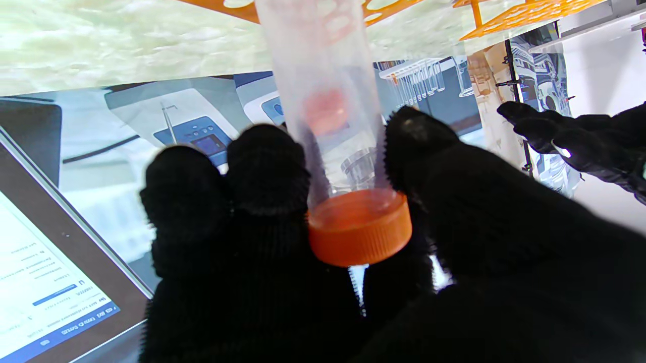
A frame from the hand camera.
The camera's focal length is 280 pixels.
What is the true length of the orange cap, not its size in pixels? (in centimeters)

3.6 centimeters

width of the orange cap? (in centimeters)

2.5 centimeters

